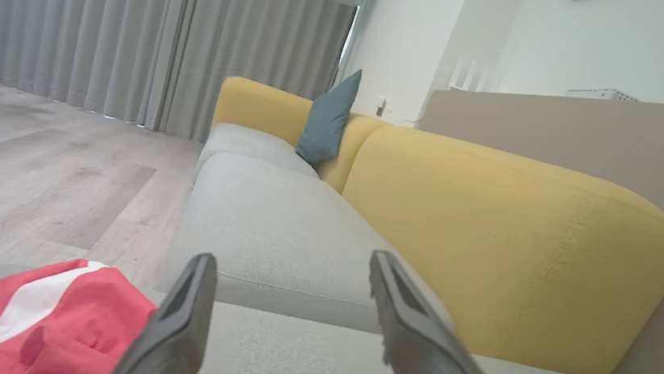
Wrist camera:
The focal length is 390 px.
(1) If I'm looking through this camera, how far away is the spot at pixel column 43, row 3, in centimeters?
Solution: Approximately 310.9cm.
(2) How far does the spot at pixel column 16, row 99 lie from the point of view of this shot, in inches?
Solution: 109.7in, roughly.
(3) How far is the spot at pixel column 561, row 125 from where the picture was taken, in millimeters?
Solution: It's roughly 1208mm from the lens.
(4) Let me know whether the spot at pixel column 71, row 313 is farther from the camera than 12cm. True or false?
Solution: true
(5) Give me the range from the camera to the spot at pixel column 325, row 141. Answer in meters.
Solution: Depth: 1.971m.
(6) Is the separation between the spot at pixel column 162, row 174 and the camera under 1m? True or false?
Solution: false
